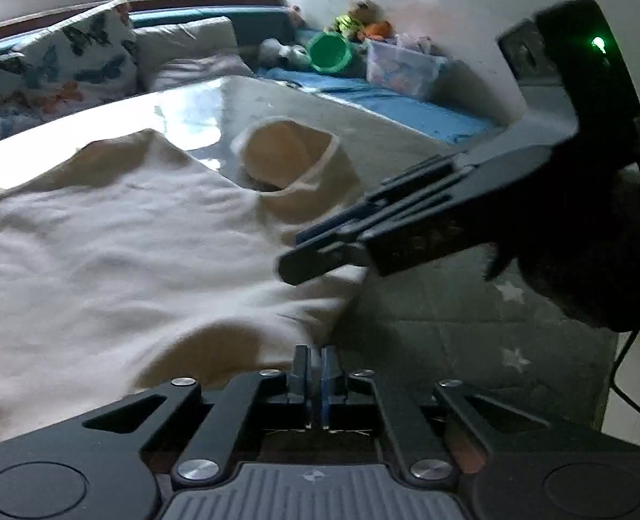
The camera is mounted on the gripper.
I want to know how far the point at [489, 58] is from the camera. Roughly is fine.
It's 170cm away.
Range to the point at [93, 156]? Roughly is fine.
It's 33cm away.
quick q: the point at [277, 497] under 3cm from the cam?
no
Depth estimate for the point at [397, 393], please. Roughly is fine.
10cm.
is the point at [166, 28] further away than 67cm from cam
yes
